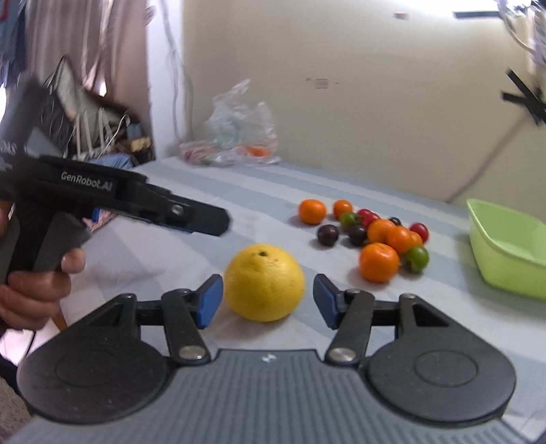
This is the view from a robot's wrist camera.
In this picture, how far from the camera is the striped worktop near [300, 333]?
7.4 inches.

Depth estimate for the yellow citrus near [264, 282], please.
The yellow citrus near [264, 282] sits about 6.3 inches away.

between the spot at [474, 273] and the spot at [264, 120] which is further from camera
That would be the spot at [264, 120].

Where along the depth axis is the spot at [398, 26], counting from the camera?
Depth: 14.0 inches.

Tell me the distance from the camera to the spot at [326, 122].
I'd say 22.0 inches.

